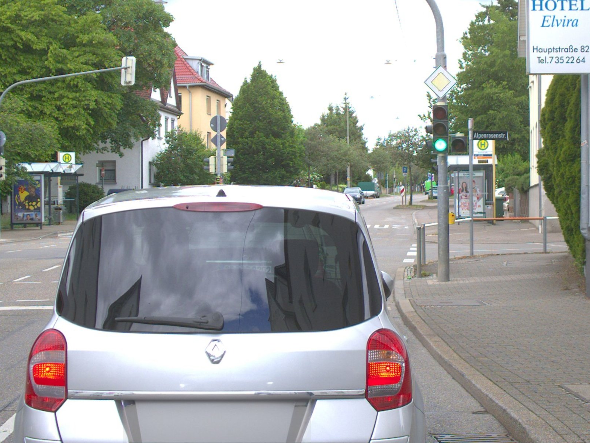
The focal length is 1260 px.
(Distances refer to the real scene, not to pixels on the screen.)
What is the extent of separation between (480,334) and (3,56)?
50098 mm

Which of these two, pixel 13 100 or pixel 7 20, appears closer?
pixel 13 100

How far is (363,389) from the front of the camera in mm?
4793

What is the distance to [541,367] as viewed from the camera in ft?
35.0

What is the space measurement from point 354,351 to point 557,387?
16.7 ft

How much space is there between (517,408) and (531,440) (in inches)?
30.9

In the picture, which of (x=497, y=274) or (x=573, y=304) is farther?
(x=497, y=274)

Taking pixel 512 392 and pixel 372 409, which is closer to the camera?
pixel 372 409

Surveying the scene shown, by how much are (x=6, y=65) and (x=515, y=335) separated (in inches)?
2037

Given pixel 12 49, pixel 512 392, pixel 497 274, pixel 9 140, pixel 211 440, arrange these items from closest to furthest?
pixel 211 440
pixel 512 392
pixel 497 274
pixel 9 140
pixel 12 49

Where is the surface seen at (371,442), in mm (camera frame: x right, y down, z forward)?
(288, 825, 4760)

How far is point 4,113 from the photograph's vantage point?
5186 centimetres

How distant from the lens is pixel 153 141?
79.1 m

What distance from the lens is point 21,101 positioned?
53.1m

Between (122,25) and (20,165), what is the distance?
20088mm

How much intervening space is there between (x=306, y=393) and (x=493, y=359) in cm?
674

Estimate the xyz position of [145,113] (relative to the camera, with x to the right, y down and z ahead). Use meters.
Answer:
(-8.28, -5.95, 69.77)

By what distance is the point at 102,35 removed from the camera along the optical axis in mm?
63374

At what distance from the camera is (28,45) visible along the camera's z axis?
64.5 metres

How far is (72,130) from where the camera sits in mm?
63000

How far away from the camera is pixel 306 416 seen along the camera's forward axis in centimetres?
477

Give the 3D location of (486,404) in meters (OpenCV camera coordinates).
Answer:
(1.41, 1.33, 9.30)

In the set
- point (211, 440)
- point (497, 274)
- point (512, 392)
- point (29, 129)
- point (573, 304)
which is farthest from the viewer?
point (29, 129)
